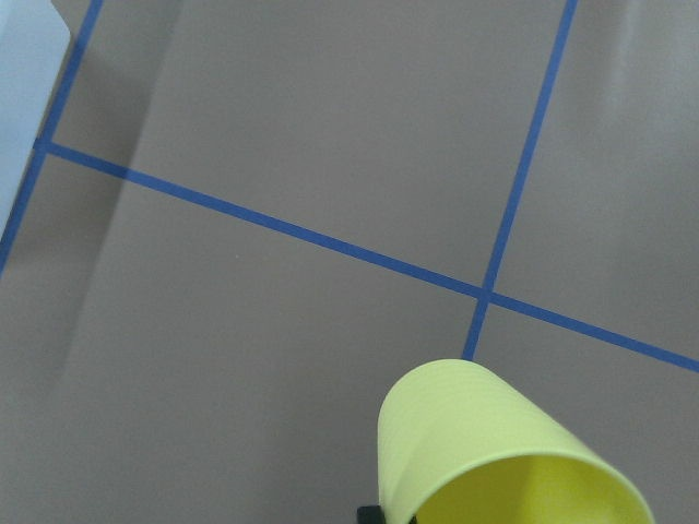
the surface at (x=83, y=230) depth = 43 centimeters
camera range to the surface at (x=57, y=335) = 42 centimeters
camera-to-surface at (x=12, y=179) distance = 41 centimeters
camera range to the surface at (x=283, y=124) = 45 centimeters
distance camera to the surface at (x=251, y=66) = 45 centimeters
the surface at (x=359, y=491) depth = 43 centimeters
